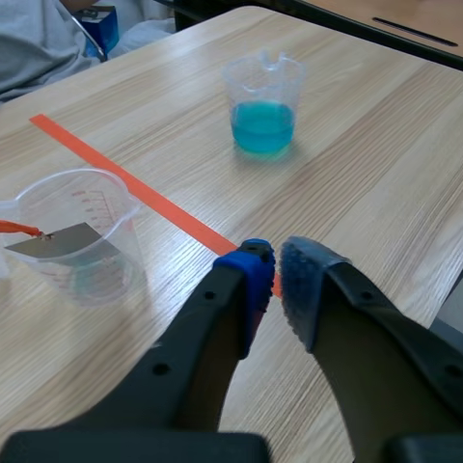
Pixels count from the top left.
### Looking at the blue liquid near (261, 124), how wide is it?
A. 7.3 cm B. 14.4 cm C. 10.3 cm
A

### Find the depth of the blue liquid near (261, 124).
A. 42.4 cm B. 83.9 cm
A

